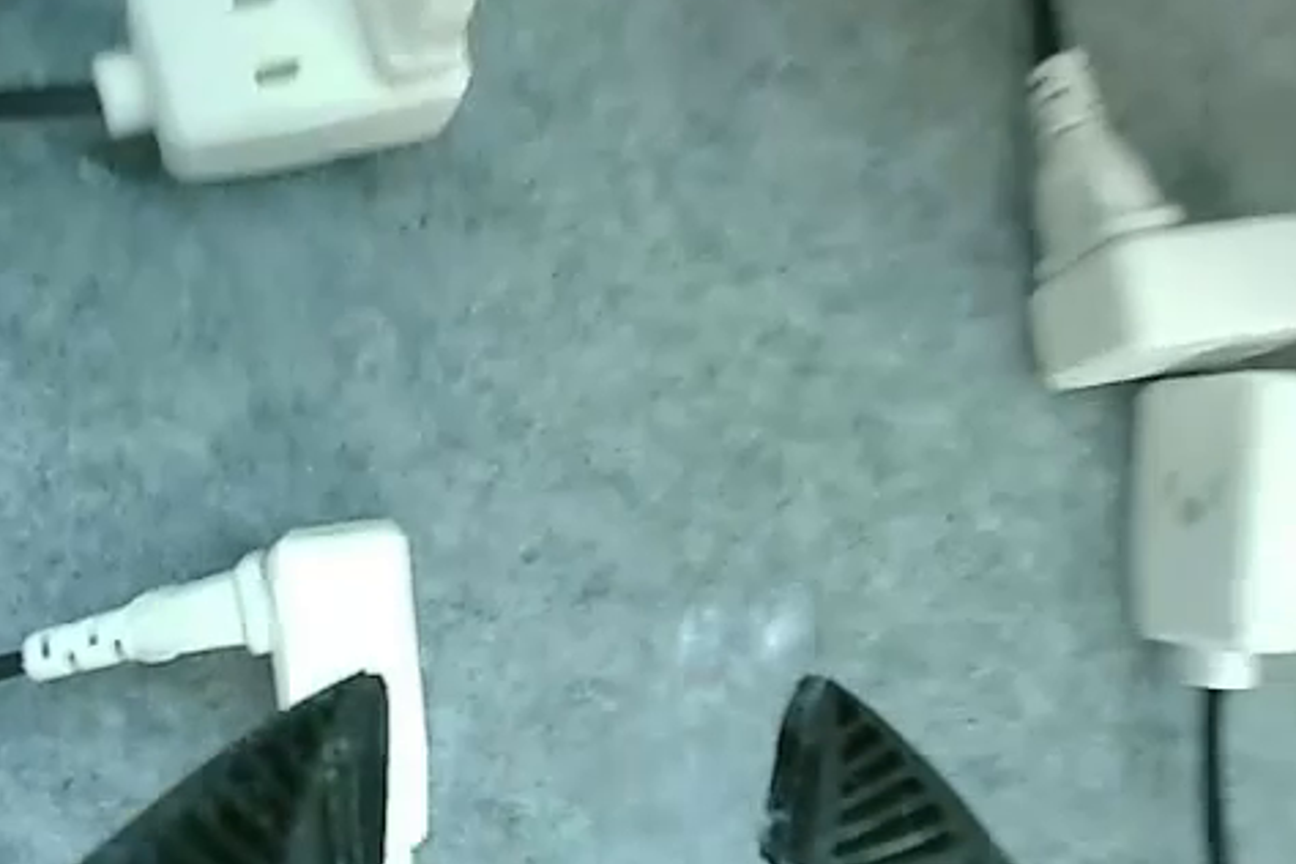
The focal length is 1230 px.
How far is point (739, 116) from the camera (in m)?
0.225
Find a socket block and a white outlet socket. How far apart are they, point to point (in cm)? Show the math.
Socket block: pixel (1231, 523), depth: about 22.4 cm
White outlet socket: pixel (288, 80), depth: about 19.2 cm
Difference in the image plane: about 17.9 cm
Depth difference = 22.4 - 19.2 = 3.2 cm
Total distance = sqrt(difference in the image plane^2 + depth difference^2) = sqrt(17.9^2 + 3.2^2) = 18.2 cm
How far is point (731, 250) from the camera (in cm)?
22.5
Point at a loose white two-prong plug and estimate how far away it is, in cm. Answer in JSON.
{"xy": [343, 630], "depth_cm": 19.0}
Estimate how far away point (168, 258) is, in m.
0.208
